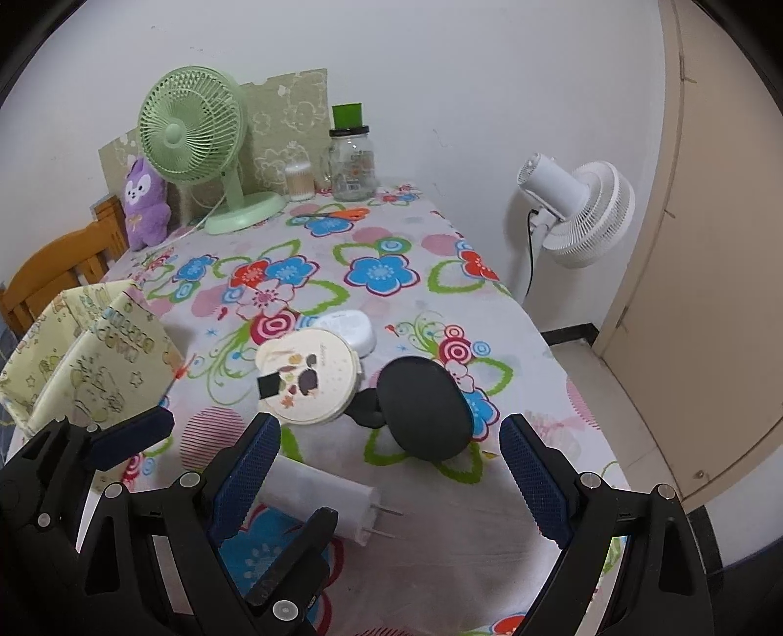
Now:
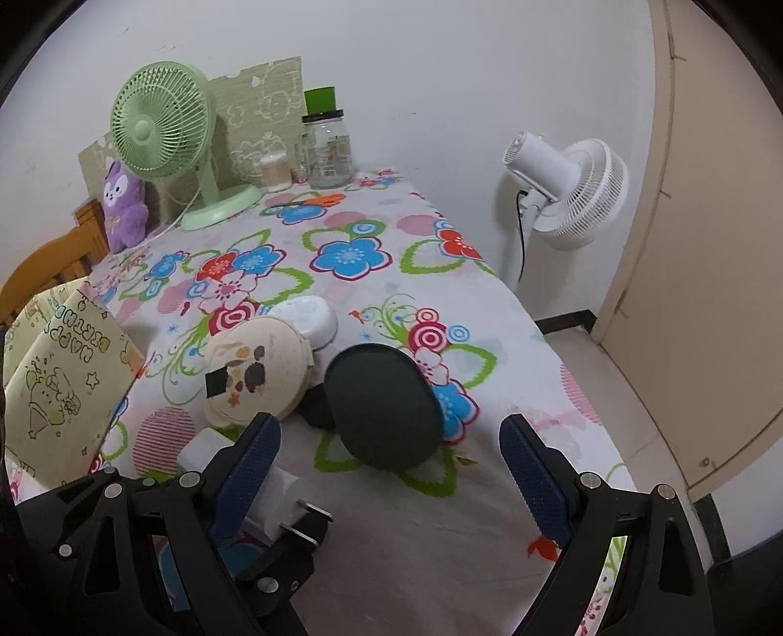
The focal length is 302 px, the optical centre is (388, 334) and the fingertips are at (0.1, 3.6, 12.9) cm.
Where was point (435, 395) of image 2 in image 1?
[465, 400]
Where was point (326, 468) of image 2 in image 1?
[375, 462]
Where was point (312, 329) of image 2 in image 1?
[358, 341]
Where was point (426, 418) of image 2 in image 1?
[460, 418]
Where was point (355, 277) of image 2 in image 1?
[387, 293]
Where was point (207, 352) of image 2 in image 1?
[257, 357]
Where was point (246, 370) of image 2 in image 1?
[299, 375]
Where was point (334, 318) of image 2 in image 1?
[373, 331]
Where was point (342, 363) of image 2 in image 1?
[390, 372]
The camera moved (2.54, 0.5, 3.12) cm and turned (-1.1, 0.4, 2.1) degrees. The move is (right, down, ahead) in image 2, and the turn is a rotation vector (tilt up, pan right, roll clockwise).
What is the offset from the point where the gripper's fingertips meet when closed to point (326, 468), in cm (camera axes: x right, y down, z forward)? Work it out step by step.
Same point in image 1: (375, 462)
Lens distortion: too large to triangulate
Depth ≈ 14.4 cm
Right of the camera ≈ -3.3 cm
Down from the camera ≈ 7.0 cm
Offset = (right, down, depth) - fingertips = (-3.3, 7.0, 14.4) - (0.1, 3.6, 12.9) = (-3.4, 3.4, 1.5) cm
Between the fingers? no
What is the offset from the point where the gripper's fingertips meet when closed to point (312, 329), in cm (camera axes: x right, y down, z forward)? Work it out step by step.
Same point in image 1: (358, 341)
Lens distortion: small
With the camera's turn undone = (358, 341) rotated by (1.1, -0.4, -2.1) degrees = (356, 336)
Parallax in x = 356 - 312 = 44 px
Pixels from centre = 356 - 388 = -32 px
Depth = (focal length * move right - pixels from centre * move ahead) / parallax = (302 * 2.54 - (-32) * 3.12) / 44 = (767.08 - (-99.84)) / 44 = 866.92 / 44 = 19.7 cm
Right of the camera ≈ -5.1 cm
Down from the camera ≈ -0.4 cm
Offset = (right, down, depth) - fingertips = (-5.1, -0.4, 19.7) - (0.1, 3.6, 12.9) = (-5.2, -4.0, 6.8) cm
Between the fingers? no
